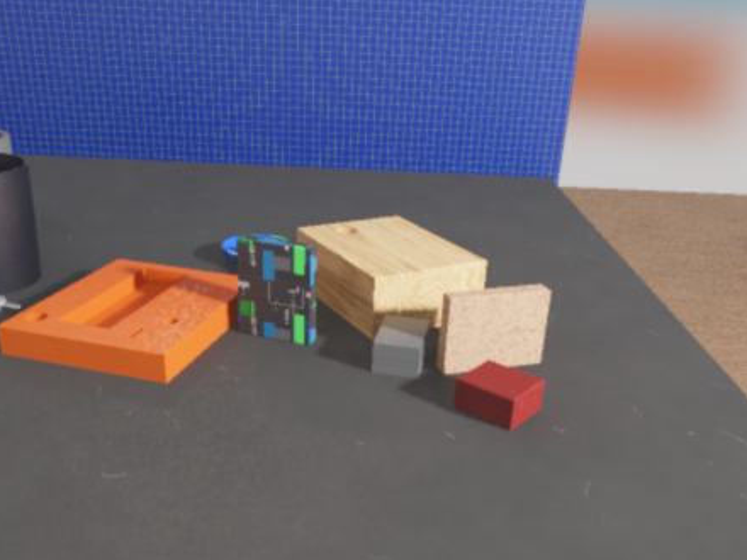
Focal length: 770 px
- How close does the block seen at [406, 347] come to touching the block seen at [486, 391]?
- approx. 3.7 centimetres
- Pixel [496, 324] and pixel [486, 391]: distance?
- approx. 6.7 centimetres
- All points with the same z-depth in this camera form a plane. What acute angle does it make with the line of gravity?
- approx. 20 deg
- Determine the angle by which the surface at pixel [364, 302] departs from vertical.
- approx. 0 deg
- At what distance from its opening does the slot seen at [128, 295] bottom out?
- approx. 1.3 centimetres
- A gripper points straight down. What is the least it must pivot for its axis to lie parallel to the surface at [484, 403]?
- approx. 0 deg
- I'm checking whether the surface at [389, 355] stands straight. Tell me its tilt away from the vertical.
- approx. 0 deg
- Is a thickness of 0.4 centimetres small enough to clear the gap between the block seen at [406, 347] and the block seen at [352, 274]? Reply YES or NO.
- YES
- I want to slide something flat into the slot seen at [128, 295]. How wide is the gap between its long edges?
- approx. 3.8 centimetres
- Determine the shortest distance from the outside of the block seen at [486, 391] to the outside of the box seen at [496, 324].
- approx. 2.1 centimetres
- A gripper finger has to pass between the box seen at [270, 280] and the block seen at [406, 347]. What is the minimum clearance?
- approx. 4.6 centimetres
